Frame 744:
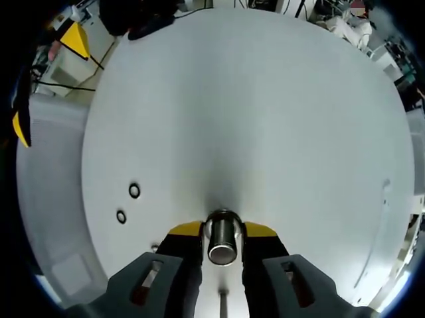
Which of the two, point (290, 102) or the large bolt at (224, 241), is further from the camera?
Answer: point (290, 102)
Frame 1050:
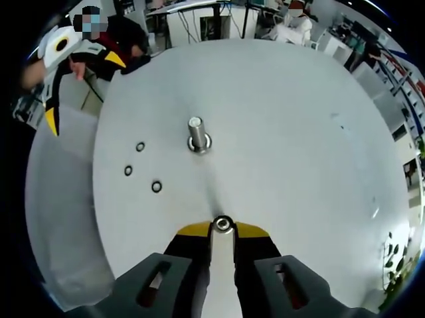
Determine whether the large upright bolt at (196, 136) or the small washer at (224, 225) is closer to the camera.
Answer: small washer
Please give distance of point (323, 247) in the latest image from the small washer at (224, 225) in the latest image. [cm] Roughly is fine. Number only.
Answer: 20
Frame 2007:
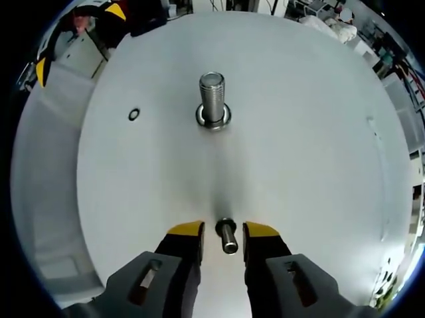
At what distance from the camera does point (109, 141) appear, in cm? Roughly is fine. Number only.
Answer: 15
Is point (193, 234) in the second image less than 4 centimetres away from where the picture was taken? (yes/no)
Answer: no
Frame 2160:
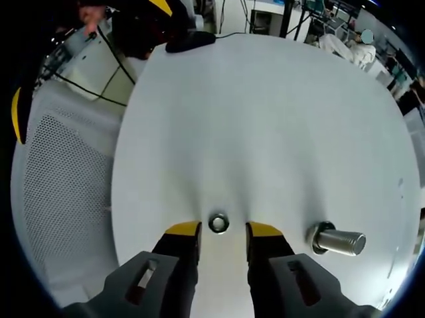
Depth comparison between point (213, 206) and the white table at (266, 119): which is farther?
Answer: white table at (266, 119)
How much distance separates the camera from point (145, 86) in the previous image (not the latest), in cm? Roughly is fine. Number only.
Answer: 17
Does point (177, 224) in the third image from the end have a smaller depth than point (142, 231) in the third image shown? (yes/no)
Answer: no
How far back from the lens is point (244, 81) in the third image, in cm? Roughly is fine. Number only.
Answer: 17
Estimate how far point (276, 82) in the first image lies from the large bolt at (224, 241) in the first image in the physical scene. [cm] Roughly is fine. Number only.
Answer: 18
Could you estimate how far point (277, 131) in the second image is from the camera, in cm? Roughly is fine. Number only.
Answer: 23
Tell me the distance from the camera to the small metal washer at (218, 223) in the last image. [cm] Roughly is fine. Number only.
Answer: 12
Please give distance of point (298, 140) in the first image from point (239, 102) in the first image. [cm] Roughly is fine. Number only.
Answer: 8
